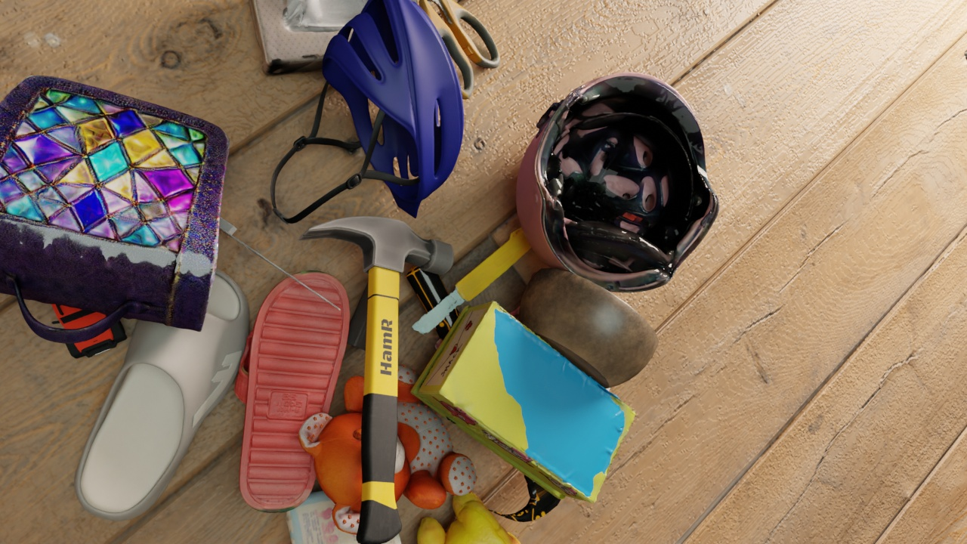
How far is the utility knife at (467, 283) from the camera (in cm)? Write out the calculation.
Opposite edges: (419, 333), (525, 237)
True size across the line of sight ≈ 16.5 cm
Apparent size = sqrt((525 - 419)^2 + (333 - 237)^2) = 143 px
Focal length ≈ 690 px
Distance from the camera = focal length * true size / apparent size = 690 * 16.5 / 143 = 79.6 cm
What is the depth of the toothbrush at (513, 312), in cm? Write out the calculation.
Opposite edges: (434, 346), (520, 310)
True size across the line of sight ≈ 11.2 cm
Apparent size = sqrt((520 - 434)^2 + (346 - 310)^2) = 93 px
Distance from the camera = focal length * true size / apparent size = 690 * 11.2 / 93 = 83.1 cm
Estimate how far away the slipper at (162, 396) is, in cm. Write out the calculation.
Opposite edges: (217, 272), (116, 520)
True size across the line of sight ≈ 26.2 cm
Apparent size = sqrt((217 - 116)^2 + (520 - 272)^2) = 268 px
Distance from the camera = focal length * true size / apparent size = 690 * 26.2 / 268 = 67.5 cm
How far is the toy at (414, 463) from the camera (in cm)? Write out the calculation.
Opposite edges: (360, 376), (414, 504)
True size across the line of sight ≈ 14.5 cm
Apparent size = sqrt((414 - 360)^2 + (504 - 376)^2) = 139 px
Distance from the camera = focal length * true size / apparent size = 690 * 14.5 / 139 = 72.0 cm
